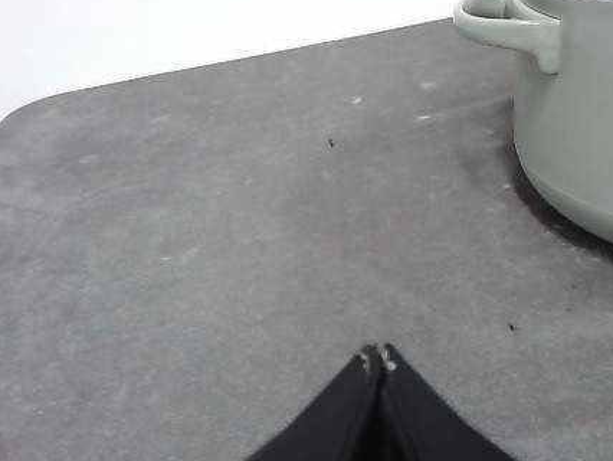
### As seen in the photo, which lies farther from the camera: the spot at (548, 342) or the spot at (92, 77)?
Of the spot at (548, 342) and the spot at (92, 77), the more remote from the camera is the spot at (92, 77).

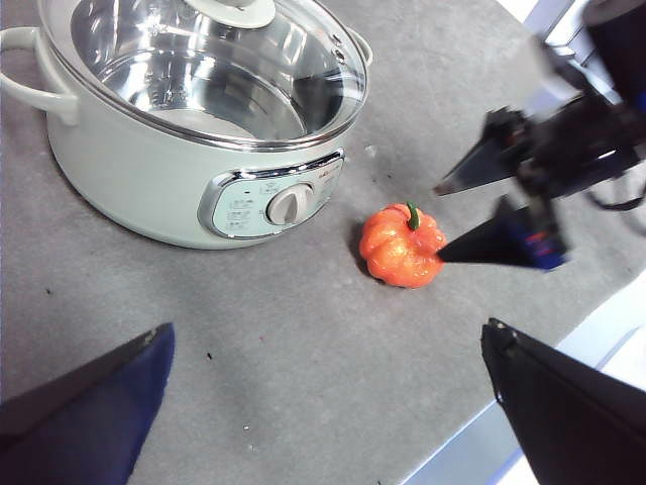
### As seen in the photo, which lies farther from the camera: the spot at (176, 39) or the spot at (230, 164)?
Of the spot at (176, 39) and the spot at (230, 164), the more remote from the camera is the spot at (176, 39).

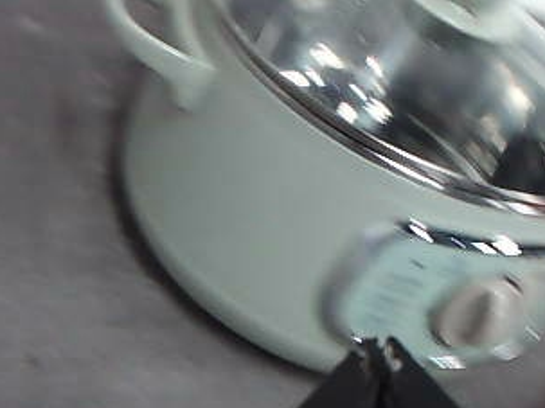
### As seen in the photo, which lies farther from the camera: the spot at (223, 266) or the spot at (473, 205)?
Of the spot at (223, 266) and the spot at (473, 205), the more remote from the camera is the spot at (223, 266).

